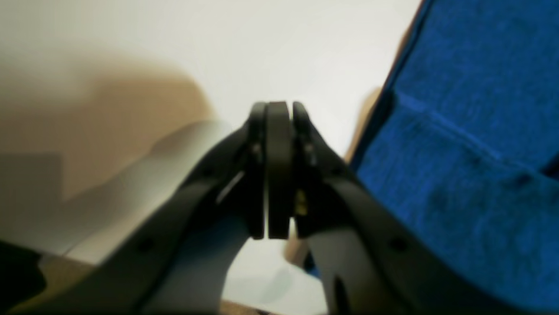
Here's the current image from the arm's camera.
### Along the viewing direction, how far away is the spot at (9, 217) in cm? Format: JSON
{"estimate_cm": 14.2}

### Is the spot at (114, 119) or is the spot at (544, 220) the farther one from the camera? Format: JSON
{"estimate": "spot at (544, 220)"}

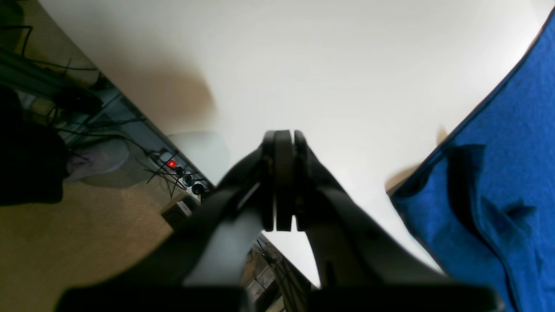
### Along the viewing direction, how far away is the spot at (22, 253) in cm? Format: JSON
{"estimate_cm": 77.6}

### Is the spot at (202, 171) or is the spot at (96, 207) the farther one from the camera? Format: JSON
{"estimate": "spot at (96, 207)"}

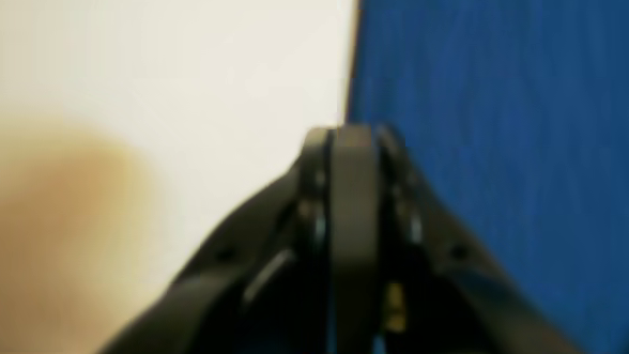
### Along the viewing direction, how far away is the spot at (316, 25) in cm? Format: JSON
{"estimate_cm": 20.4}

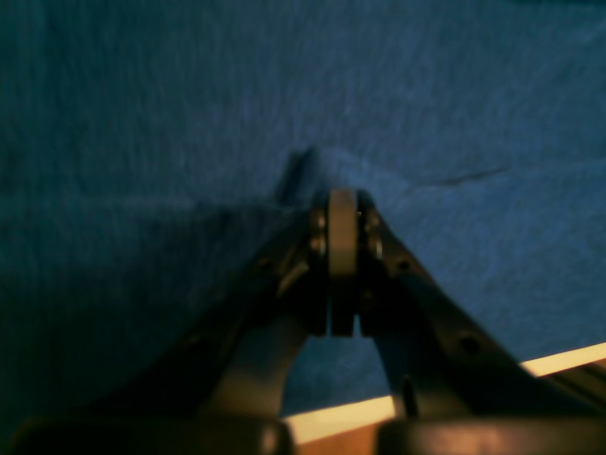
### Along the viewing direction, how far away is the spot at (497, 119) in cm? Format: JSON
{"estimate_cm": 14.5}

